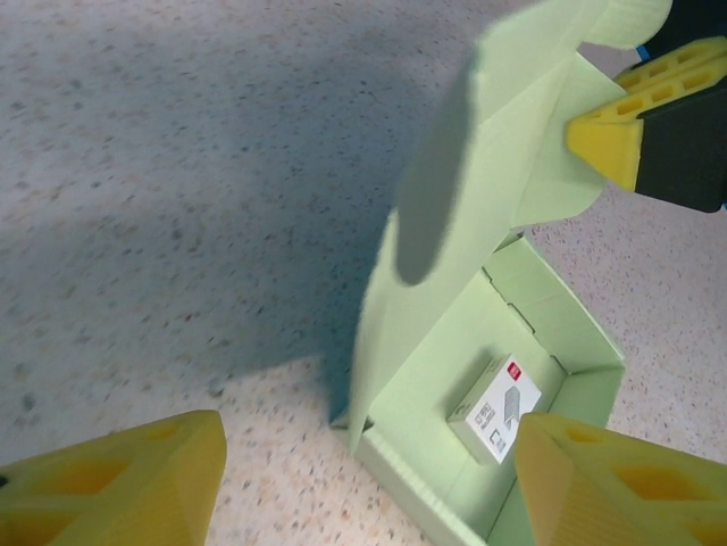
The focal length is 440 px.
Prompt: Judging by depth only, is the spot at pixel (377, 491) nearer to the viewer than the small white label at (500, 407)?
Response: Yes.

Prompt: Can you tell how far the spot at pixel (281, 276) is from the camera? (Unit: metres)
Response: Approximately 0.219 meters.

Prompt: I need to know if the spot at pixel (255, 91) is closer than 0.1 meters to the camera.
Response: No.

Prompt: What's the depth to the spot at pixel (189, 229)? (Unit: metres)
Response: Approximately 0.205 meters.

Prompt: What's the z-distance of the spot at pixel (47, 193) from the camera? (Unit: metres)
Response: Approximately 0.181 meters.

